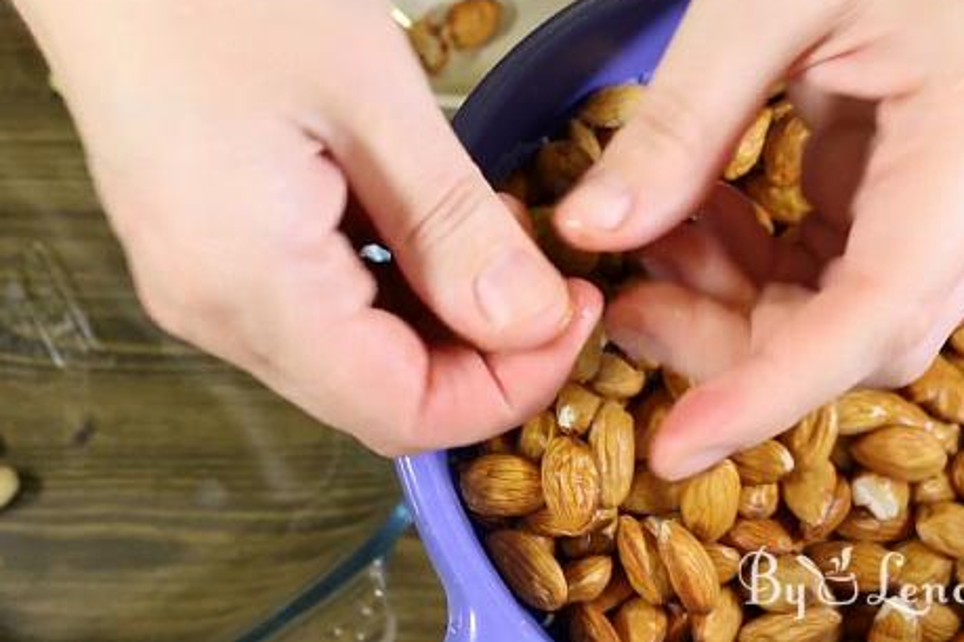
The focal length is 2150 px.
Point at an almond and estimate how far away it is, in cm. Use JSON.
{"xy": [614, 454], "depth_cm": 45.9}
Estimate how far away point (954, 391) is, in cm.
48.1
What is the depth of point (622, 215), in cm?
40.6
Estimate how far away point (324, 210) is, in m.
0.388
